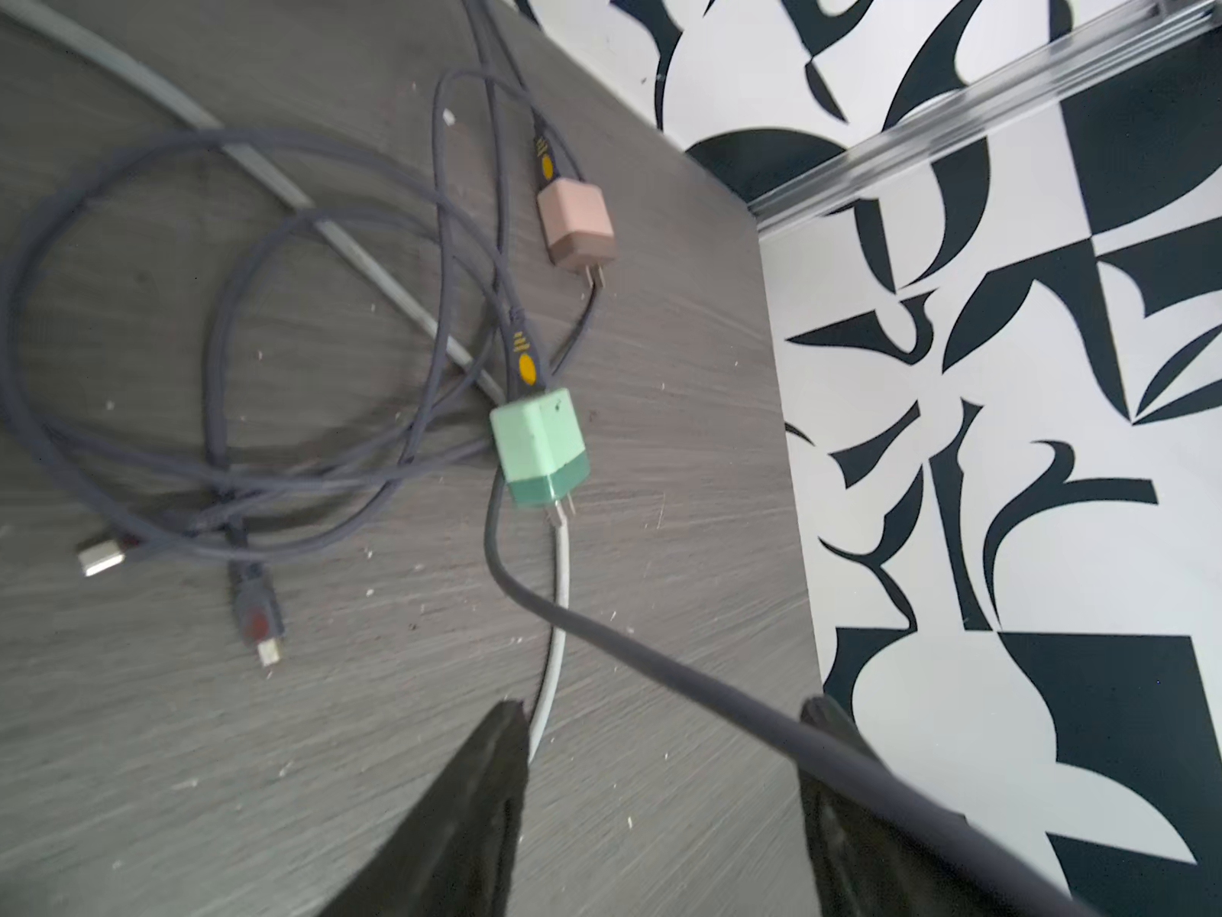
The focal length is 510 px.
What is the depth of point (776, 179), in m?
0.601
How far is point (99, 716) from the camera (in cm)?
15.0
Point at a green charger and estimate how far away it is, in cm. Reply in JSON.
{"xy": [535, 425], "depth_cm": 24.0}
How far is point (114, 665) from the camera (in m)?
0.154
